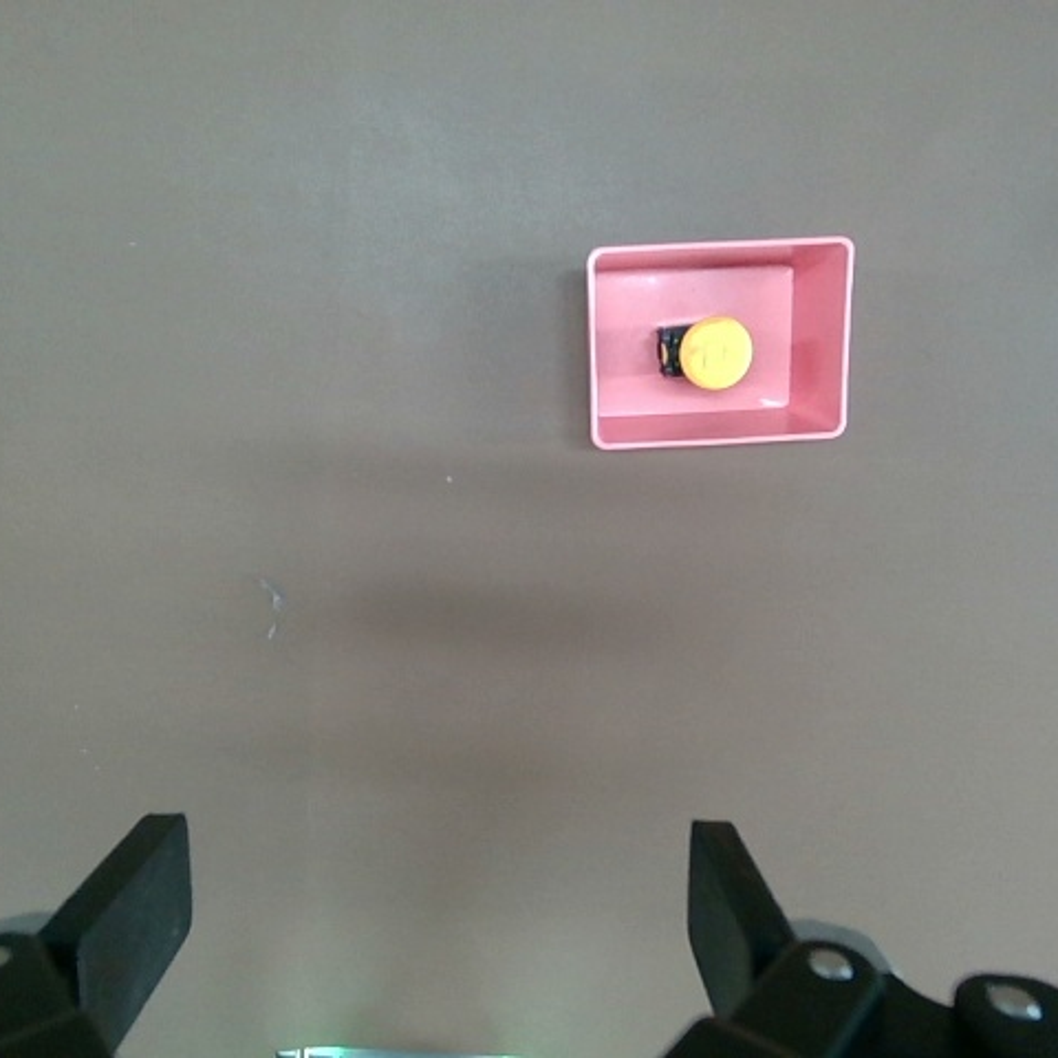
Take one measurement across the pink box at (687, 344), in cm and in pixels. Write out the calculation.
Physical size ≈ 15.2 cm
Endpoints: (588, 348), (848, 338)
Size in the image = sqrt((848 - 588)^2 + (348 - 338)^2) = 260 px
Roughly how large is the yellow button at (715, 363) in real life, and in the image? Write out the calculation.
Physical size ≈ 3.7 cm
Endpoints: (715, 318), (715, 389)
Size in the image = 389 - 318 = 71 px
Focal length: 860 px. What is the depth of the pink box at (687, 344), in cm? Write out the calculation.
Depth = focal length * physical size / size in the image = 860 * 15.2 / 260 = 50.3 cm
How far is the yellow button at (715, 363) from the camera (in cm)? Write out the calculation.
Depth = focal length * physical size / size in the image = 860 * 3.7 / 71 = 44.8 cm
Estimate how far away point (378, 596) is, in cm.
57.3
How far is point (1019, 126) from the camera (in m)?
0.507
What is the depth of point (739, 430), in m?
0.510
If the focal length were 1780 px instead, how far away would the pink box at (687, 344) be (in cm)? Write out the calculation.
Depth = focal length * physical size / size in the image = 1780 * 15.2 / 260 = 104.1 cm
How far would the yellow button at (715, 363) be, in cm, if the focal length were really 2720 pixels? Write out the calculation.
Depth = focal length * physical size / size in the image = 2720 * 3.7 / 71 = 141.7 cm
